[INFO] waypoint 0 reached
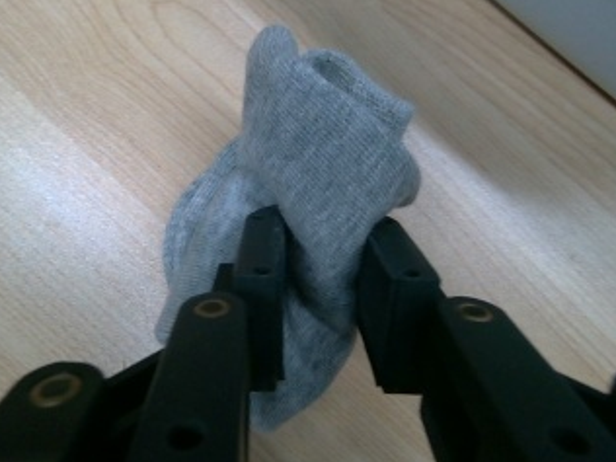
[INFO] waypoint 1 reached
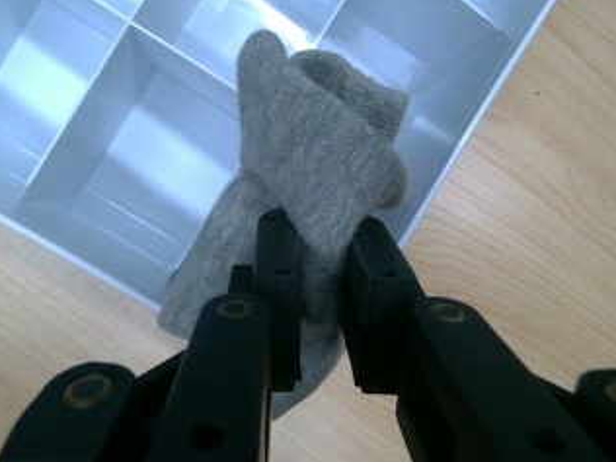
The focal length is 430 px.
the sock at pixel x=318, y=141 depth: 9.1 centimetres.
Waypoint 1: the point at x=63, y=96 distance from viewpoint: 19.4 centimetres.
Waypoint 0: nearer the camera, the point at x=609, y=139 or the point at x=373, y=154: The point at x=373, y=154.
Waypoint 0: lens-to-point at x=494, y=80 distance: 12.9 centimetres.
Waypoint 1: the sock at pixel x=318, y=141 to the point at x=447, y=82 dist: 13.6 centimetres.
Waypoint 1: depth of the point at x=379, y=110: 9.6 centimetres.
